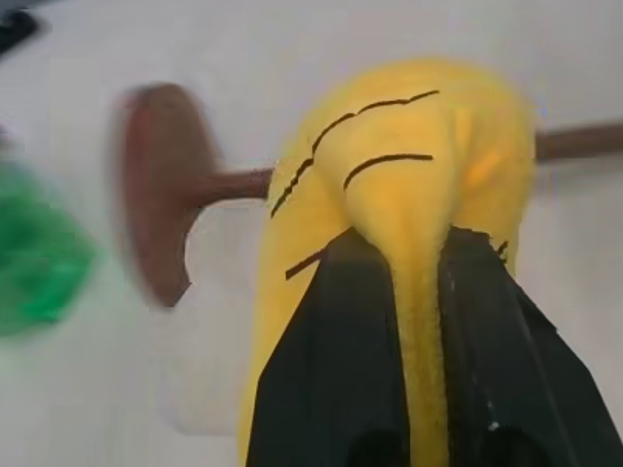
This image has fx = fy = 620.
camera depth of point x=100, y=256: 329 mm
point x=442, y=132 depth: 101 mm
point x=479, y=235 camera range: 84 mm
sensor-to-point x=345, y=107 distance: 116 mm
point x=277, y=193 camera distance: 126 mm
viewer distance to point x=407, y=200: 90 mm
